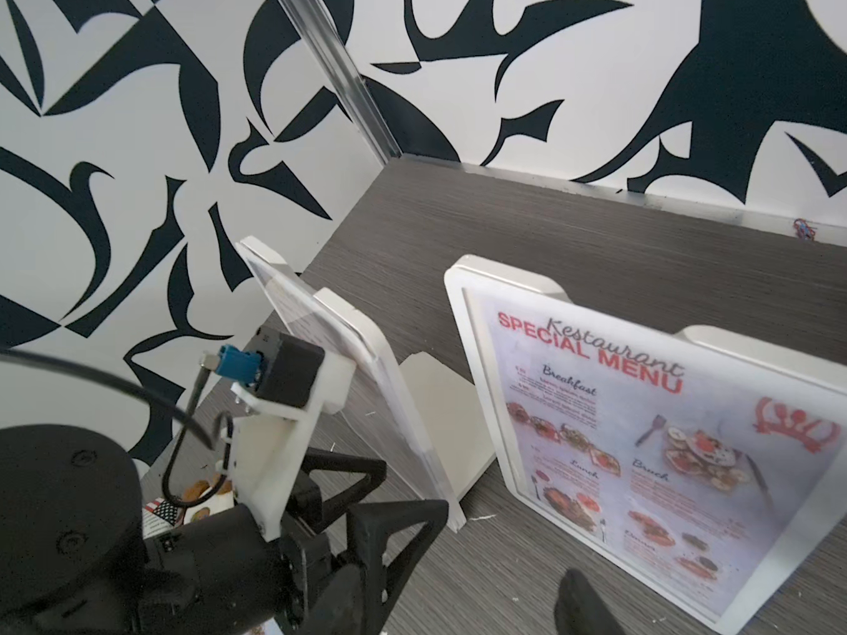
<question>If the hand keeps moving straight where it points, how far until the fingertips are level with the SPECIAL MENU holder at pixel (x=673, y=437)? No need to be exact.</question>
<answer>It's 7 centimetres.</answer>
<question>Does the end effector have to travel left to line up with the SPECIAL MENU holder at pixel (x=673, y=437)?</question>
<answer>no</answer>
